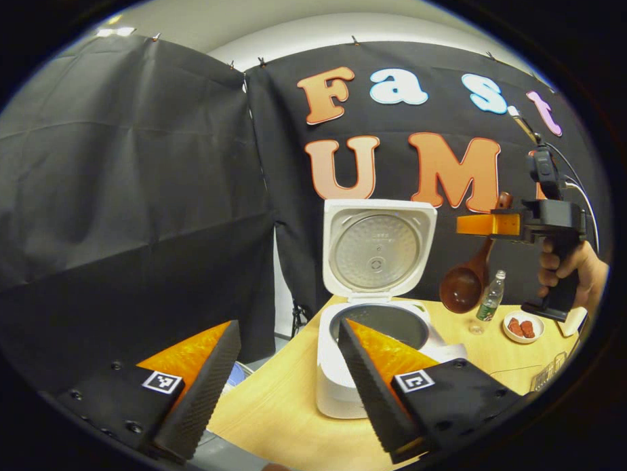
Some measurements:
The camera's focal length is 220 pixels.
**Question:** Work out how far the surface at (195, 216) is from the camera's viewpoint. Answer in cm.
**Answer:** 62.5 cm

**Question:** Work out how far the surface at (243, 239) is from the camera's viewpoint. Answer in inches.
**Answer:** 34.0 in

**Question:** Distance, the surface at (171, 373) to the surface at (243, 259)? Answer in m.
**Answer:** 0.848 m

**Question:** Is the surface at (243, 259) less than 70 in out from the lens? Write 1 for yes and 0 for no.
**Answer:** 1

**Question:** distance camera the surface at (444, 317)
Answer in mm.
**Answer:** 588 mm

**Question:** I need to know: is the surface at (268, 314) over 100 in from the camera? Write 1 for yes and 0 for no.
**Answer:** 0

